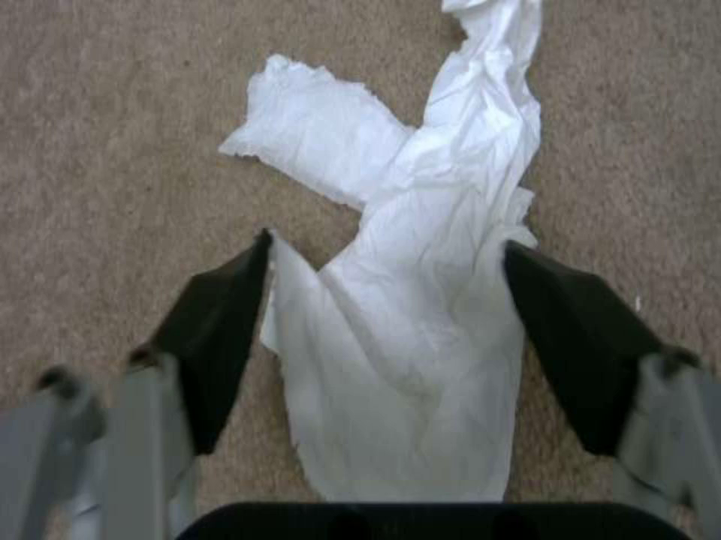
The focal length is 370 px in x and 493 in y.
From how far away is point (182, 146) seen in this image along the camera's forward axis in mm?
150

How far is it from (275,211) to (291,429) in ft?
0.199

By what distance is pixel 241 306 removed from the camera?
0.106 metres

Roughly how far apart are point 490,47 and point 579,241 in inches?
2.45

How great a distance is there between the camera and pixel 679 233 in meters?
0.126

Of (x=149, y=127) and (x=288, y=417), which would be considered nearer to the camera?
(x=288, y=417)

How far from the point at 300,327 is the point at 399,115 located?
7.3cm

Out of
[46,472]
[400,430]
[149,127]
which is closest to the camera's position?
[46,472]

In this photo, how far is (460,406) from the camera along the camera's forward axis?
12.3 cm

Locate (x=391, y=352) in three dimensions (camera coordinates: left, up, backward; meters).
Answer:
(-0.011, -0.021, -0.131)

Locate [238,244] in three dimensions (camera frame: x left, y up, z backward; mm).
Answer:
(46, 8, -137)

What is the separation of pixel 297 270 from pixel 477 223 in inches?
2.64

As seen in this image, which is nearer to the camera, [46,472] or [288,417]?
[46,472]

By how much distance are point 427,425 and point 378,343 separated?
27 mm

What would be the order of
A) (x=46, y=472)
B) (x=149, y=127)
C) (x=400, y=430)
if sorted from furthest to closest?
1. (x=149, y=127)
2. (x=400, y=430)
3. (x=46, y=472)

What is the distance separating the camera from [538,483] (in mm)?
119

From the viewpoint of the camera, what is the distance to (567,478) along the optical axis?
0.388 ft

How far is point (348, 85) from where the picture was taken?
14.5cm

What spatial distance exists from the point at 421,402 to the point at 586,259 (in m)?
0.069

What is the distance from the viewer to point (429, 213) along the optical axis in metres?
0.133

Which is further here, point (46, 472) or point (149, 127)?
point (149, 127)

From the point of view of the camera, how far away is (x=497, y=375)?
12.8 centimetres

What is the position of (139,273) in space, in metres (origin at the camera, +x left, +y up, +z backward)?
(0.083, 0.000, -0.137)
